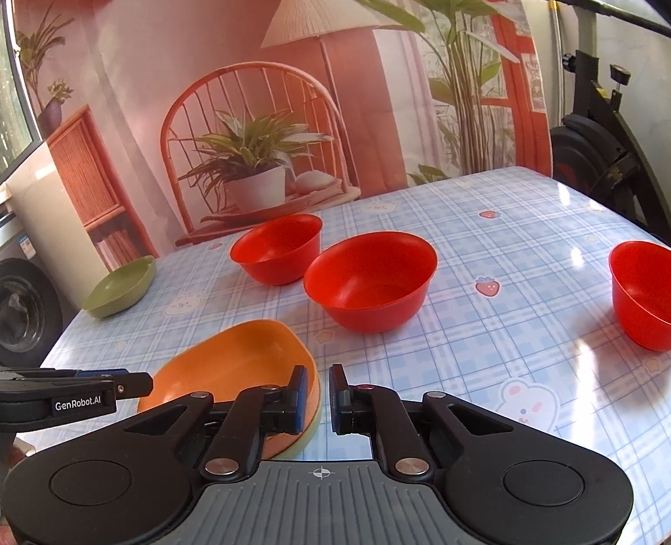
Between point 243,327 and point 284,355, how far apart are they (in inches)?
1.95

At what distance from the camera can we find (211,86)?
0.60 m

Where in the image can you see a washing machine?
(17,310)

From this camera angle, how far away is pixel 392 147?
73.4cm

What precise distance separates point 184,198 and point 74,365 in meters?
0.49

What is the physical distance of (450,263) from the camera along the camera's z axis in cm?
37.0

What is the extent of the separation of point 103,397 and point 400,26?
0.80m

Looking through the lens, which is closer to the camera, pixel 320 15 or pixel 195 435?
pixel 195 435

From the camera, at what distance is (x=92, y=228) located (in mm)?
759

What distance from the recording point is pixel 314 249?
1.296 ft

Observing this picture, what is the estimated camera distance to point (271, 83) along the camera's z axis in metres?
0.62

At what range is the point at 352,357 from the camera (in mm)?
294

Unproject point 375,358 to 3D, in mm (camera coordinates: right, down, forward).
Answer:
(37, 78, 287)

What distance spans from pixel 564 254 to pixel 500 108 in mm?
527

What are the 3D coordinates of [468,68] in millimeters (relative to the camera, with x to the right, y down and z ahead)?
(319, -485, 612)

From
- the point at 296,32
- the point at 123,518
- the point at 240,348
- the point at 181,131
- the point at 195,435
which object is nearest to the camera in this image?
the point at 123,518

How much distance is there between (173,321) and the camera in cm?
42.2

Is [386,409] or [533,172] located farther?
[533,172]
